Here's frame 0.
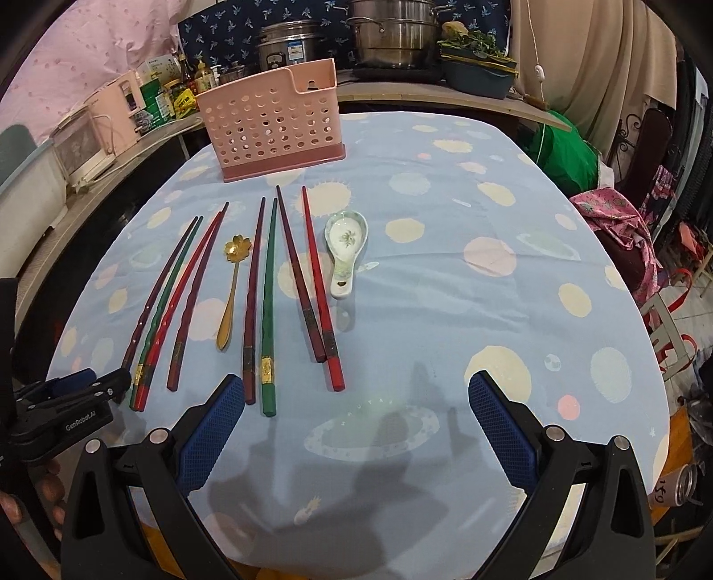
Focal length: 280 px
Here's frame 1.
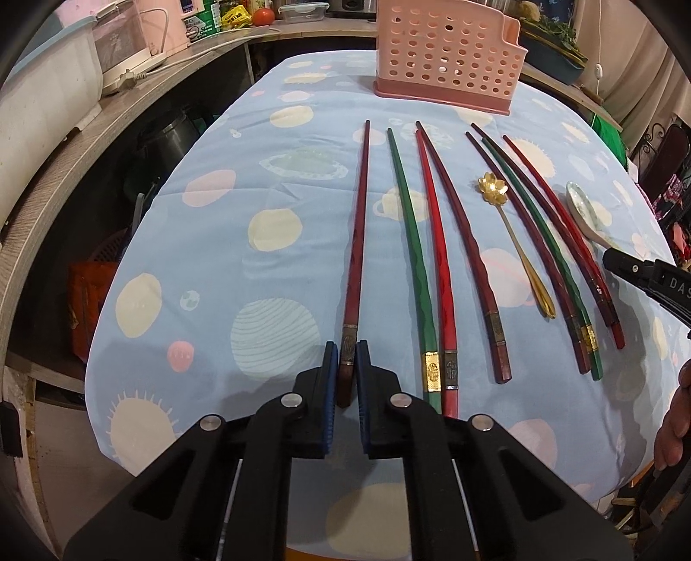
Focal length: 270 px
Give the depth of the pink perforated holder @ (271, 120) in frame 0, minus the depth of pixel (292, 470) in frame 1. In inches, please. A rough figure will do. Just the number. 7
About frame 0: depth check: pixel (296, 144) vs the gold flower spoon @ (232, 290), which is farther pixel (296, 144)
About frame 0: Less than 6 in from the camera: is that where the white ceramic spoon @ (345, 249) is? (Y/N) N.
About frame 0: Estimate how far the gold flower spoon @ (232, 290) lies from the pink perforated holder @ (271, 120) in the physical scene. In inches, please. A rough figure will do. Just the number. 9
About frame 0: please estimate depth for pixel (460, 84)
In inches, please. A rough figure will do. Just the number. 22
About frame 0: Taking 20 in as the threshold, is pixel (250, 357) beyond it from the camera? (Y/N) N.
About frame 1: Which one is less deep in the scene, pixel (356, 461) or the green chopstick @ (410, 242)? pixel (356, 461)
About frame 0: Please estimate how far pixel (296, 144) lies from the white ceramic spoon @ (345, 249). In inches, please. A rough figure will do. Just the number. 8
